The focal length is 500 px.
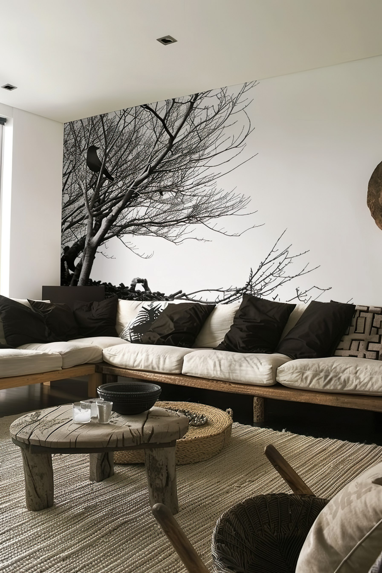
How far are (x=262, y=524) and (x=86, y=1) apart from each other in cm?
361

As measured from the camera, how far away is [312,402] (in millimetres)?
3371

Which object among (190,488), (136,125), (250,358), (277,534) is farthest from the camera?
(136,125)

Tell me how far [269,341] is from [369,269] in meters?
1.11

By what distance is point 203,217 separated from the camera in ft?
17.3

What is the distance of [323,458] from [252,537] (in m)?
1.64

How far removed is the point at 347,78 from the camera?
4.43m

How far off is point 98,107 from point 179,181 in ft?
4.22

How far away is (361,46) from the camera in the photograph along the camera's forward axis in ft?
13.5

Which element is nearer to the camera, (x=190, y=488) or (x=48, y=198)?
(x=190, y=488)

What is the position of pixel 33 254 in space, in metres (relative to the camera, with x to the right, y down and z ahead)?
(-1.85, -0.38, 5.85)

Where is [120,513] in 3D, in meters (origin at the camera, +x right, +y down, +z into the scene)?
(-0.28, 0.92, 2.01)

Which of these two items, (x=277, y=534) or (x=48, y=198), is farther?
(x=48, y=198)

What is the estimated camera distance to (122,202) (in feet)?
19.1

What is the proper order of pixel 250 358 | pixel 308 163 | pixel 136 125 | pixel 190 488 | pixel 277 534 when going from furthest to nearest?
pixel 136 125
pixel 308 163
pixel 250 358
pixel 190 488
pixel 277 534

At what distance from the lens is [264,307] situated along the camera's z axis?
14.0 feet

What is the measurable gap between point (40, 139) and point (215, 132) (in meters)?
2.18

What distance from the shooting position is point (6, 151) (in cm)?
568

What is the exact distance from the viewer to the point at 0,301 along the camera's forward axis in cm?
448

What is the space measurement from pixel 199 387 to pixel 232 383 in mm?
287

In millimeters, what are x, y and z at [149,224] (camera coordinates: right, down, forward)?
(-469, -702, 5625)

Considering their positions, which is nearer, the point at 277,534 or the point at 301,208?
the point at 277,534

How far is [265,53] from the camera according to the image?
14.0 feet
